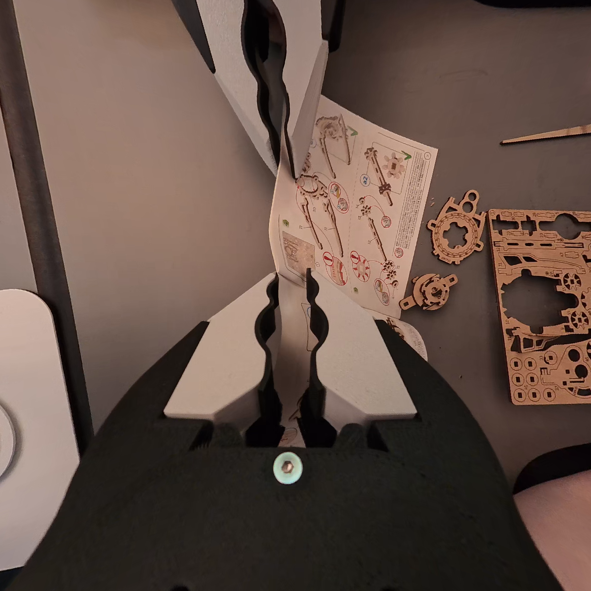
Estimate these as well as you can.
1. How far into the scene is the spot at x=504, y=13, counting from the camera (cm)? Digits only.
21.8
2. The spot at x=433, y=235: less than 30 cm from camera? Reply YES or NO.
YES
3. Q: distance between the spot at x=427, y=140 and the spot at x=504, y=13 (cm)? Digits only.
13.1
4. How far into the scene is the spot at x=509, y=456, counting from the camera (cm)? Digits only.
23.3
